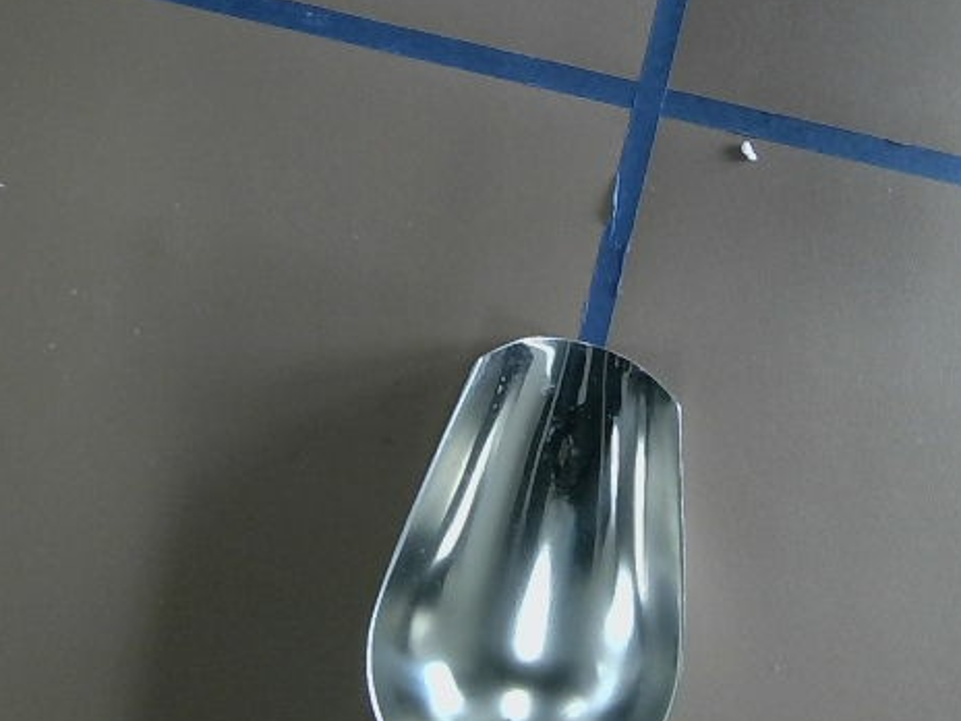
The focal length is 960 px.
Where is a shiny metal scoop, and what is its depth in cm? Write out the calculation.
Pixel: (527, 618)
Edge pixels: (402, 537), (680, 624)
Span in pixels = sqrt((680 - 402)**2 + (624 - 537)**2) = 291 px
Physical span ~ 9.6 cm
Depth = focal length * physical span / span in pixels = 960 * 9.6 / 291 = 31.7 cm
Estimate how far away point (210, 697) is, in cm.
33.5
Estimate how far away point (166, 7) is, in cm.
33.8
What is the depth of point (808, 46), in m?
0.342
